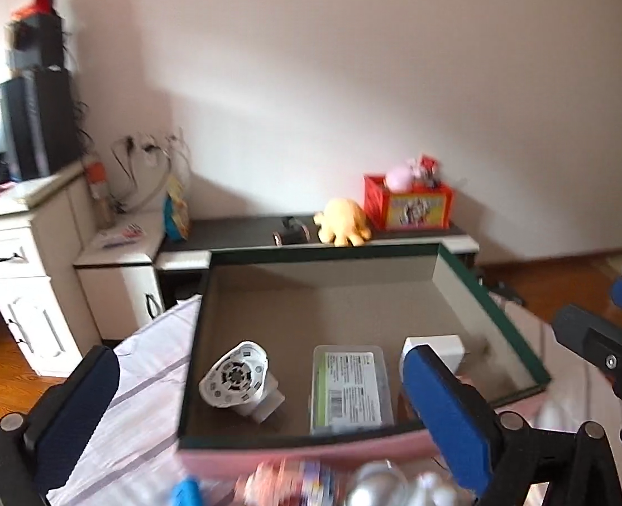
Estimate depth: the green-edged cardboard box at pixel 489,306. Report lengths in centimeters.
30.5
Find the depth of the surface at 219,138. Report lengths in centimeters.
123.4
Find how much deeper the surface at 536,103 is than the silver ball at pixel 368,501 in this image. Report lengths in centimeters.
124.0
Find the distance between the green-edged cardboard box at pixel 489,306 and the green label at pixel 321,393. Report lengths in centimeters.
18.8
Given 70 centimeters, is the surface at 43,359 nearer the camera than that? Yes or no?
no
